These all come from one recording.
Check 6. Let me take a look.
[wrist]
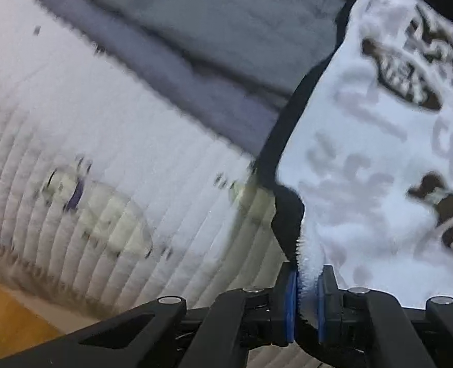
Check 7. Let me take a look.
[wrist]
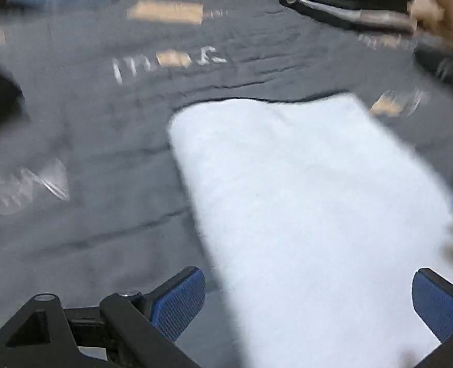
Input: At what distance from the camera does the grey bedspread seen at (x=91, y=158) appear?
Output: About 38.5 cm
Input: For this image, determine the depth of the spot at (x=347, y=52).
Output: About 70.6 cm
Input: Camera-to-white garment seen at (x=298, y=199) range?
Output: About 26.7 cm
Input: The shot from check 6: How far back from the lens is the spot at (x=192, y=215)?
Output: About 21.0 cm
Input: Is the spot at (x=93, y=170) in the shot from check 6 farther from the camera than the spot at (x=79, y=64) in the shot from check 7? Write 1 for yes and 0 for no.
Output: 0
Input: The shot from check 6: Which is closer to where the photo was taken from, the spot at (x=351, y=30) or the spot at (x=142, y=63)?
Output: The spot at (x=142, y=63)
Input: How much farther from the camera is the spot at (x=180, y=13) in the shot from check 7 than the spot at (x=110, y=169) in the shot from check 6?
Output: 69.6 cm
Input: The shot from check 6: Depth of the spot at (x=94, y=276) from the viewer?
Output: About 20.9 cm
